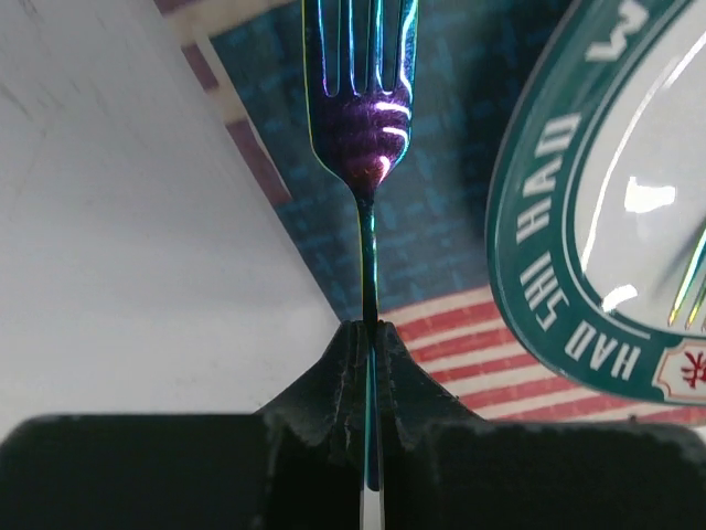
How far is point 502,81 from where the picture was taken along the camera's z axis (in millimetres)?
115

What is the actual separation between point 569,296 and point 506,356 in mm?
53

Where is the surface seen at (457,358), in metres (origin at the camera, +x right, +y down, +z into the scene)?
(0.043, 0.039, 0.196)

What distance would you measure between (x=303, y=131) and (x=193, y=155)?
0.032 meters

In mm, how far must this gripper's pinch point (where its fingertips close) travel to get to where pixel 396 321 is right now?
31

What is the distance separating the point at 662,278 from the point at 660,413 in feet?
0.308

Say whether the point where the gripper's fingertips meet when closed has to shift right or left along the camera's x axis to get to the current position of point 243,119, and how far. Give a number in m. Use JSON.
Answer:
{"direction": "left", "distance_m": 0.034}

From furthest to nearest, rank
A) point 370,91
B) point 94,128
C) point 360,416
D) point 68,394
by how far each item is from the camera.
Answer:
point 68,394 > point 94,128 > point 370,91 > point 360,416

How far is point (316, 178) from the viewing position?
0.135 m

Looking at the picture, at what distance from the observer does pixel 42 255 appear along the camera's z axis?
0.537 ft

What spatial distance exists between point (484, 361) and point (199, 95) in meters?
0.146

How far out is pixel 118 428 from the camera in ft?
0.110

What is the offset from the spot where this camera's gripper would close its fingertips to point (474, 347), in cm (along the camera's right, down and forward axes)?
(4.3, 1.4, 4.2)

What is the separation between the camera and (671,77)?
0.349ft

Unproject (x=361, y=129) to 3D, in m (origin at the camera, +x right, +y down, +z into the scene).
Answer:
(0.002, -0.031, 0.109)

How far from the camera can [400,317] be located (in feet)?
0.579

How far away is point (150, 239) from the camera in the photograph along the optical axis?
0.514 ft

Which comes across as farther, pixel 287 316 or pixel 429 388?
pixel 287 316

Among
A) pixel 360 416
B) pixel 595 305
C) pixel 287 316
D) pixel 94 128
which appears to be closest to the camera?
pixel 360 416

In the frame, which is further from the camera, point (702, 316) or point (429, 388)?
point (702, 316)

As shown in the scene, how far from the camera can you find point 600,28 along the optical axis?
0.090 meters

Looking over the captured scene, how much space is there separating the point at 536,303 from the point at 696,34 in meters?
0.079

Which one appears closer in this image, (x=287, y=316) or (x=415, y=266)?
(x=415, y=266)

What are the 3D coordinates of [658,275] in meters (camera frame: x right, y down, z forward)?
(0.099, 0.003, 0.150)

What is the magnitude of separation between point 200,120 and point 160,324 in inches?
3.68

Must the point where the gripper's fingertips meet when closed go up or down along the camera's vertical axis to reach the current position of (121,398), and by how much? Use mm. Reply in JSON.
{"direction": "down", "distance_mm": 43}

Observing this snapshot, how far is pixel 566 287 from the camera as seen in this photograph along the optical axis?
0.484 ft
